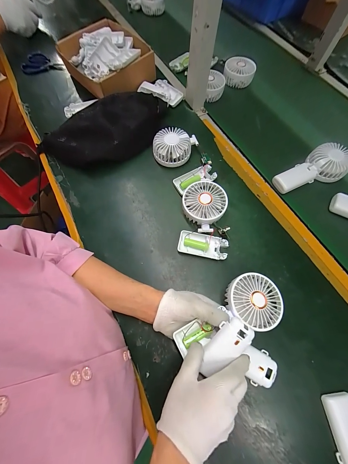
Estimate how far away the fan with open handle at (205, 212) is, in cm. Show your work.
Endpoints: (208, 180), (202, 257)
Physical size ≈ 15.3 cm
Size in pixels = √((208 - 202)² + (257 - 180)²) = 77 px
Focal length ≈ 190 px
Depth = focal length · physical size / size in pixels = 190 · 15.3 / 77 = 37.8 cm
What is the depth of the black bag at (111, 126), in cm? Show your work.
Endpoints: (59, 161), (163, 101)
Physical size ≈ 27.9 cm
Size in pixels = √((163 - 59)² + (161 - 101)²) = 120 px
Depth = focal length · physical size / size in pixels = 190 · 27.9 / 120 = 44.2 cm
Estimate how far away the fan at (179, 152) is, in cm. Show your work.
Endpoints: (162, 128), (196, 182)
Physical size ≈ 14.3 cm
Size in pixels = √((196 - 162)² + (182 - 128)²) = 64 px
Depth = focal length · physical size / size in pixels = 190 · 14.3 / 64 = 42.5 cm
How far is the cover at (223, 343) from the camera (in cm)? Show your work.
Endpoints: (244, 324), (203, 375)
Physical size ≈ 9.4 cm
Size in pixels = √((244 - 203)² + (375 - 324)²) = 65 px
Depth = focal length · physical size / size in pixels = 190 · 9.4 / 65 = 27.5 cm
